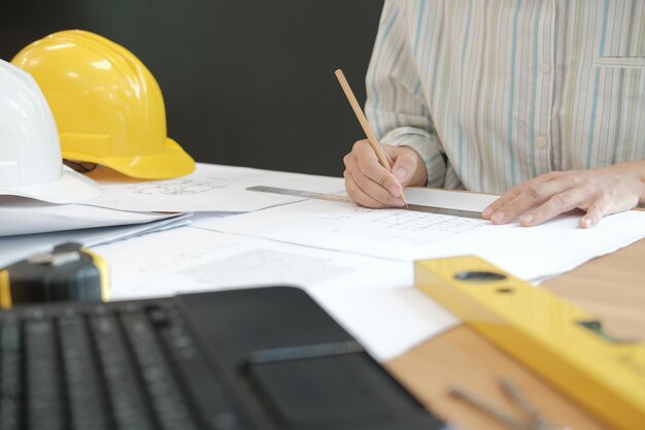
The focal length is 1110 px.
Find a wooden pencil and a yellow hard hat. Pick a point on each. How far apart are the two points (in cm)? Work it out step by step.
Wooden pencil: pixel (364, 123), depth ≈ 121.7 cm
Yellow hard hat: pixel (104, 104), depth ≈ 140.8 cm
Gap in the image plane ≈ 32.4 cm
Depth gap = 140.8 − 121.7 = 19.1 cm
Straight-line distance = √(gap in the image plane² + depth gap²) = √(32.4² + 19.1²) = 37.6 cm
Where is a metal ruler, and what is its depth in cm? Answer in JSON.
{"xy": [349, 200], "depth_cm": 125.8}
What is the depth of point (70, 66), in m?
1.410
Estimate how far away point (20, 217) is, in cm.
102.2
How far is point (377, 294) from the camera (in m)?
0.882
